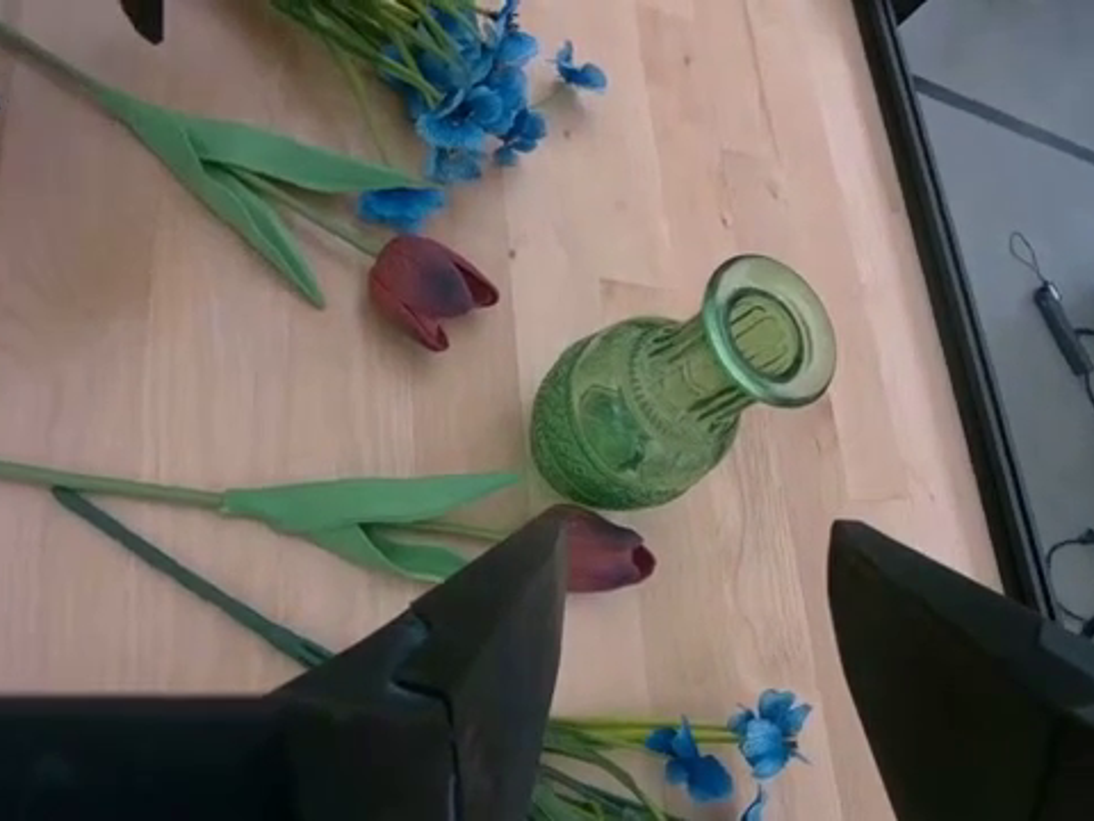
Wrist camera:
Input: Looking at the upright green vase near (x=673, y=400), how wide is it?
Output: around 5.9 cm
